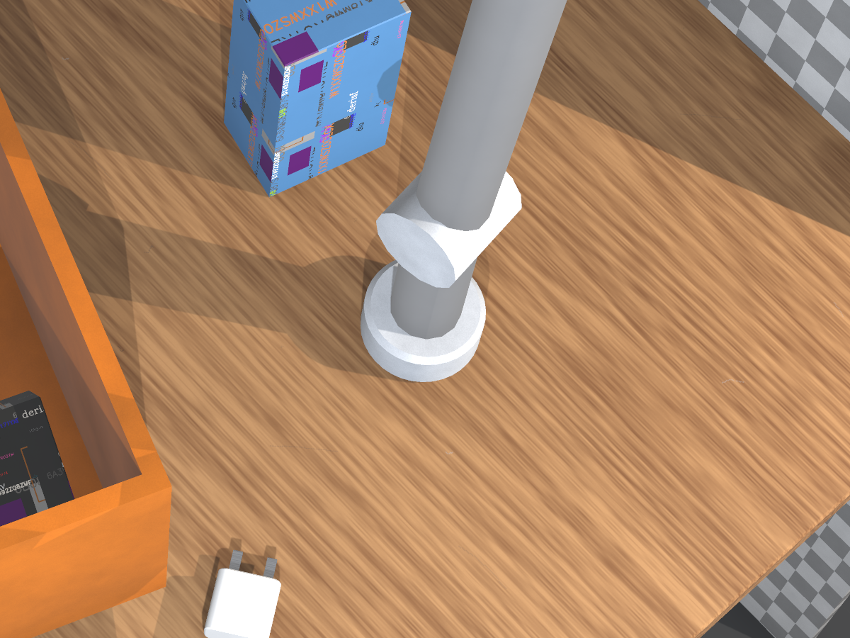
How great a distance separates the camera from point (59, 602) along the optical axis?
155.2cm

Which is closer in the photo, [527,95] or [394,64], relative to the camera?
[527,95]

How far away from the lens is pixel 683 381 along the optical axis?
1712 mm

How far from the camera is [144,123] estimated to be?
5.744ft

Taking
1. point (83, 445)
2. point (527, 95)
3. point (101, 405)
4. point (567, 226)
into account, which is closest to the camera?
point (527, 95)

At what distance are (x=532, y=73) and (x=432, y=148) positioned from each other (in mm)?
126

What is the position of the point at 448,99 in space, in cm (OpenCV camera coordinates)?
(1.3, -12.1, 141.9)

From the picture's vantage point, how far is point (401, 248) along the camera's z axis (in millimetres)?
1557

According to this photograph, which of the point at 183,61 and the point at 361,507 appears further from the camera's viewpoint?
the point at 183,61

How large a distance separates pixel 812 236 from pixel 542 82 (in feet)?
0.71

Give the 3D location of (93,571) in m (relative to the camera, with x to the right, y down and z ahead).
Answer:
(-0.197, 0.150, 1.529)

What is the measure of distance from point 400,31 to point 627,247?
23.8 centimetres

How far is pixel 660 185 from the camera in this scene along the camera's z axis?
69.87 inches

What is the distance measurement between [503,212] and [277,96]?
17.6 cm

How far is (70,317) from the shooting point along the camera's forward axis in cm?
151.4

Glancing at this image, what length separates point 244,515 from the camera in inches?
64.45

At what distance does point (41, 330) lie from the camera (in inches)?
65.03
